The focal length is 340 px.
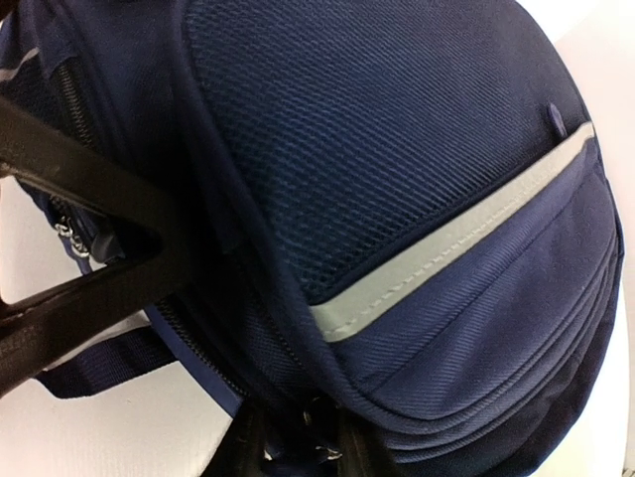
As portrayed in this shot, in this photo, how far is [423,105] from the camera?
0.098 m

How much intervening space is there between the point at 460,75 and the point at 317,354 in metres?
0.107

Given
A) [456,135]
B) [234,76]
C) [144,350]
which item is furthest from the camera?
[144,350]

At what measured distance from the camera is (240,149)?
7.6 centimetres

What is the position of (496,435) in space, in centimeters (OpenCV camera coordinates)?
(8.2, 8.6, 11.8)

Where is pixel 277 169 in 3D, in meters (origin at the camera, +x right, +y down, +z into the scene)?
(-0.008, -0.016, 0.077)

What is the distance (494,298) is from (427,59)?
0.084 metres

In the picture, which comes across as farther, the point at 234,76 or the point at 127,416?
the point at 127,416

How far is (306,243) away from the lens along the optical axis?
0.077m

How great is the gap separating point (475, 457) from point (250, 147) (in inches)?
5.74

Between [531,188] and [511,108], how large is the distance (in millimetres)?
35

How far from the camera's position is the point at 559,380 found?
0.139 m

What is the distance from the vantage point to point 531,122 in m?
0.121

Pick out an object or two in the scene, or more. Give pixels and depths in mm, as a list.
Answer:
- pale grey strip (446, 249): 90 mm

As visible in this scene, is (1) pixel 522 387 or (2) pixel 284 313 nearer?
(2) pixel 284 313

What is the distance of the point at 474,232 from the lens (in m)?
0.093

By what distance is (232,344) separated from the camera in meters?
0.088

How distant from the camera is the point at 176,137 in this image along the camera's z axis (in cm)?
8.8
